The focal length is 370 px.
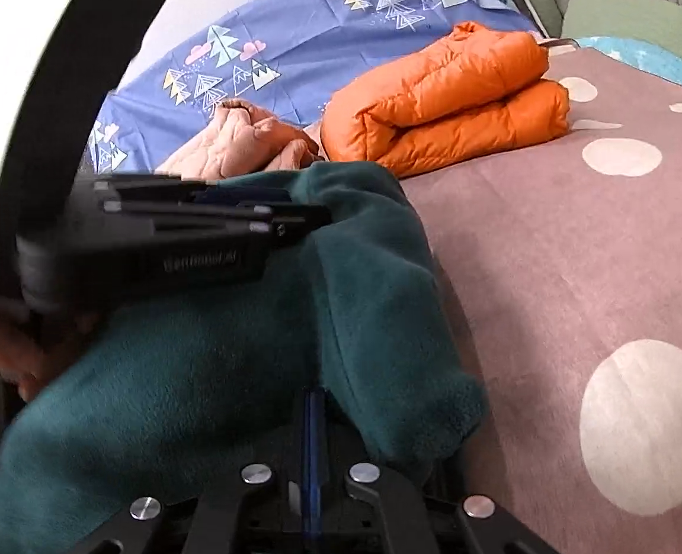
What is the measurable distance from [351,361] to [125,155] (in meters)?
1.229

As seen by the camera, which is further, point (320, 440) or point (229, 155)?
point (229, 155)

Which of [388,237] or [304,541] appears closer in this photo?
[304,541]

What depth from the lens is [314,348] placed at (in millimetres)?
119

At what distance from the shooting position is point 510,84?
0.254 meters

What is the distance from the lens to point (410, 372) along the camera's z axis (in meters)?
0.101

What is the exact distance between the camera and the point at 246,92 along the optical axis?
925 mm

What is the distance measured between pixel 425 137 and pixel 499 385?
211mm

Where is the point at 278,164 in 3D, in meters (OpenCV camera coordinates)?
(-0.060, -0.110, 0.338)

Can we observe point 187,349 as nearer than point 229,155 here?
Yes

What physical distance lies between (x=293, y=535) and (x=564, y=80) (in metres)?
0.632

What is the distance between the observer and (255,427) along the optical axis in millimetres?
105

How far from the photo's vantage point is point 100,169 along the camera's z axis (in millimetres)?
1028

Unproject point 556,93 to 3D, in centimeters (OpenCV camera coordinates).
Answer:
(18.7, -16.3, 24.3)

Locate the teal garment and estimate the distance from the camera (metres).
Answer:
(214, 374), 0.104 metres

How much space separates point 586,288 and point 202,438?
169mm

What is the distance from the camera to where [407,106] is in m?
0.266

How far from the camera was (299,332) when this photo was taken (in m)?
0.120
